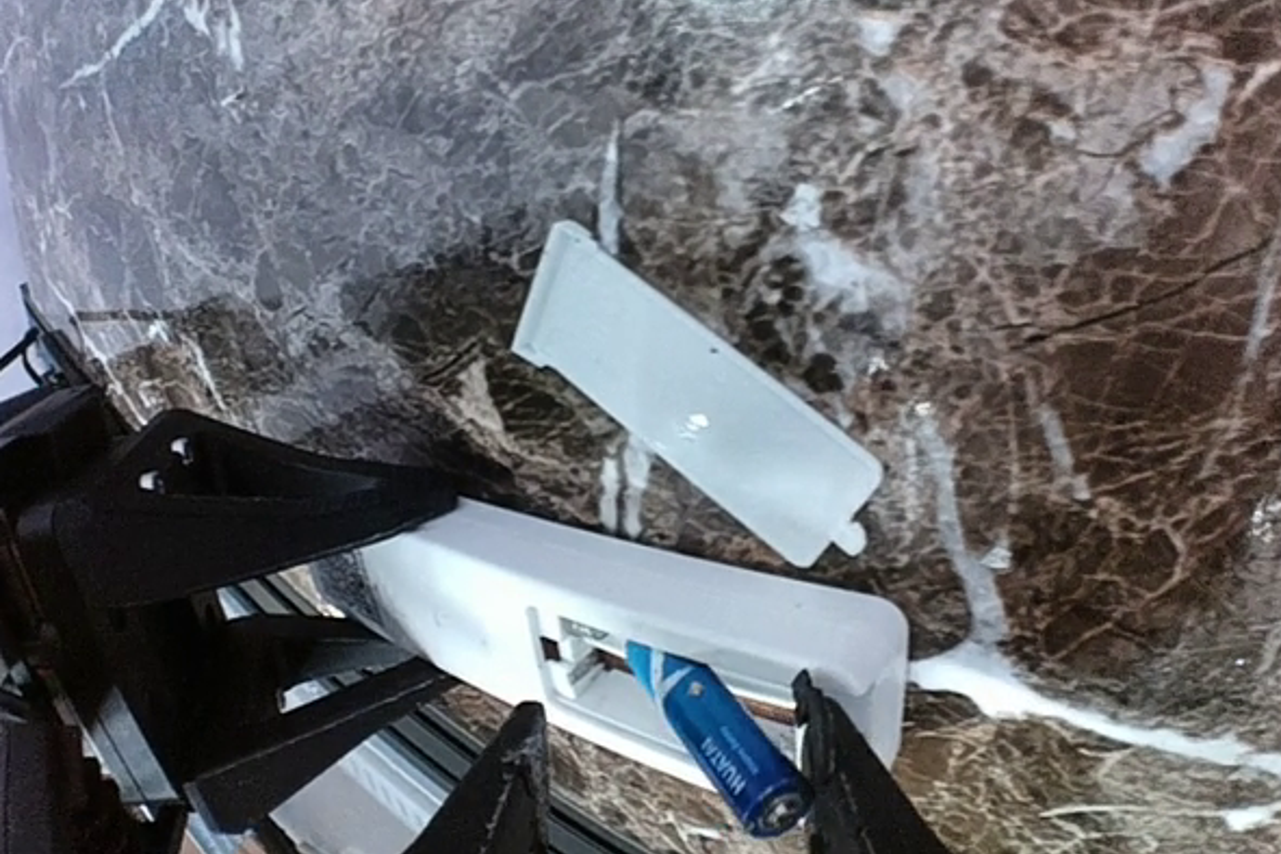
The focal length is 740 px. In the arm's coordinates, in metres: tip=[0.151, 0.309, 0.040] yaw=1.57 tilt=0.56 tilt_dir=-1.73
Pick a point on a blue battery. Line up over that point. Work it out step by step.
Blue battery: pixel (768, 794)
Going straight down, the gripper lands at: (686, 720)
Gap right in the picture ≈ 0.016 m
Gap up in the picture ≈ 0.003 m
Picture right, in the arm's axes = (cos(yaw), sin(yaw)) = (cos(1.57), sin(1.57)) = (0.001, 1.000)
Picture up, in the arm's axes = (-sin(yaw), cos(yaw)) = (-1.000, 0.001)
Move = gap right × picture right + gap up × picture up = 0.016 × (0.001, 1.000) + 0.003 × (-1.000, 0.001) = (-0.003, 0.016) m
Target = tip + move = (0.151, 0.309) + (-0.003, 0.016) = (0.148, 0.325) m
Length of the move = √((-0.003)² + 0.016²) = 0.016 m
Already lined up (within 0.02 m)? 0.016 < 0.02, so yes
